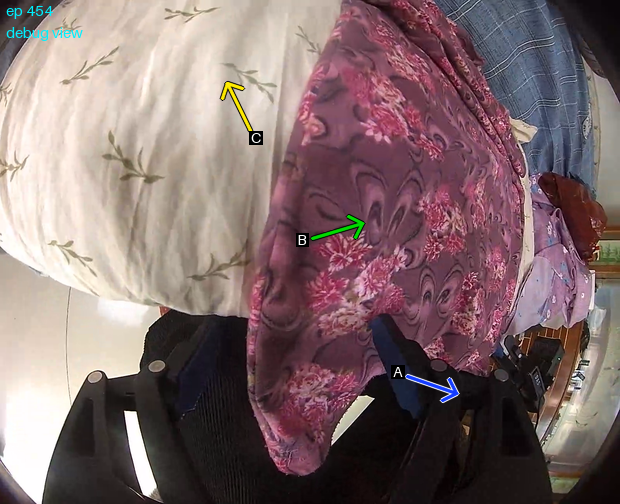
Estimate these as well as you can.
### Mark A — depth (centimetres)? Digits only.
5.7

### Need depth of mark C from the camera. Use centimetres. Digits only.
8.2

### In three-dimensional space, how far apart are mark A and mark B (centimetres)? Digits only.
7.7

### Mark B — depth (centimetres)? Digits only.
9.8

